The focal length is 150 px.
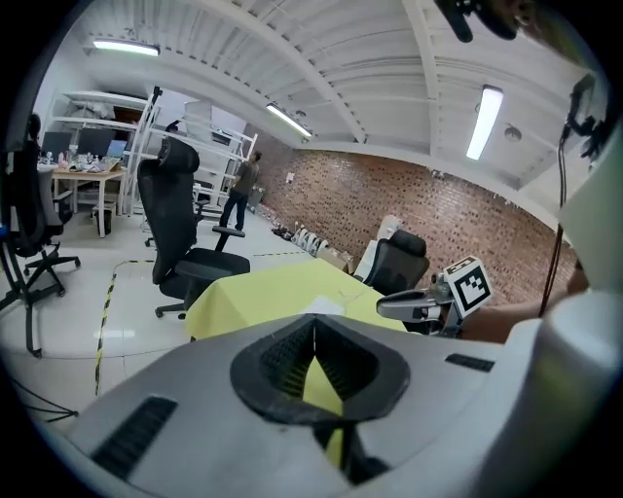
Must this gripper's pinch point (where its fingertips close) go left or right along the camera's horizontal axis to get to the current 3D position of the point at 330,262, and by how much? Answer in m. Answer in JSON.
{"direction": "right", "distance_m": 0.335}

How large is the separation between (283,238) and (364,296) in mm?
2949

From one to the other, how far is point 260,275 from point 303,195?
3513mm

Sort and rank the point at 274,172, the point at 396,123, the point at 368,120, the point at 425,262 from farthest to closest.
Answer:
1. the point at 274,172
2. the point at 368,120
3. the point at 396,123
4. the point at 425,262

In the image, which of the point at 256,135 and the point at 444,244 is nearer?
the point at 444,244

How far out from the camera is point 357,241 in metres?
2.85

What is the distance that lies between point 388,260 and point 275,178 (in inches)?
170.18

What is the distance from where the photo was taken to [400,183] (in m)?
2.33

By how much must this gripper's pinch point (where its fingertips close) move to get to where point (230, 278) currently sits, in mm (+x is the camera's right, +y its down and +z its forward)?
(-261, 51, 304)

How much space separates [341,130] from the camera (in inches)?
114.93

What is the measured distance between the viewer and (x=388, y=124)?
2.01m

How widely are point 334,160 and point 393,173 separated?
1.44 m

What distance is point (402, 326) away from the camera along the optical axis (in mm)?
494

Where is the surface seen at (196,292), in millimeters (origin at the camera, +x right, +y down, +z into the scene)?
(-508, 208, 530)

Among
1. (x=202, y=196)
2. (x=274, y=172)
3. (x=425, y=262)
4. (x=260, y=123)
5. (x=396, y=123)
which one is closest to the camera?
(x=425, y=262)

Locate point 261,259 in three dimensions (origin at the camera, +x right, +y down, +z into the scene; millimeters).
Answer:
(-773, 217, 2164)

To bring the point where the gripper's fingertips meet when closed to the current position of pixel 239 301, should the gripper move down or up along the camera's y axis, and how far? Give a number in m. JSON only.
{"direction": "down", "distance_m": 0.094}

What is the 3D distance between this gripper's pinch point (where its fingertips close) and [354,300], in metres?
0.53

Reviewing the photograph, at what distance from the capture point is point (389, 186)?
2.45 m

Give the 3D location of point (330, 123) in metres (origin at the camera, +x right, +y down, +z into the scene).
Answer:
(0.409, -2.742, 2.730)

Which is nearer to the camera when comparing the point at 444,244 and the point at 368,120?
the point at 444,244

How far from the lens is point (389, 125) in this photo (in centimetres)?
205.2

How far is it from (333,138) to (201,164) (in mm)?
3546

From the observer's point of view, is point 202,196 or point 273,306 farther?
point 202,196

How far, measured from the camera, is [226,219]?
2.47 m

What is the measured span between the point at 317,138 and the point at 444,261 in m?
4.06

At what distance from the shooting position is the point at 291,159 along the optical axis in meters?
4.03
